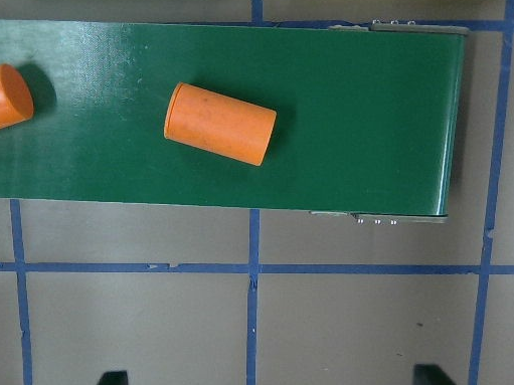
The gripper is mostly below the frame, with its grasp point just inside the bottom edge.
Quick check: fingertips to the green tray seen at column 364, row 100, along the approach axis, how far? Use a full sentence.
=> Along where the gripper points, the separation between its tips and the green tray seen at column 364, row 100 is 9.6 in.
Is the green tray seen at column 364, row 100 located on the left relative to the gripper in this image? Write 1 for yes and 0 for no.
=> 0
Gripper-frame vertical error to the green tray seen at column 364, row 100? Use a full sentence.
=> The up/down move of the end effector in its own frame that lines it up with the green tray seen at column 364, row 100 is 4.8 in up.
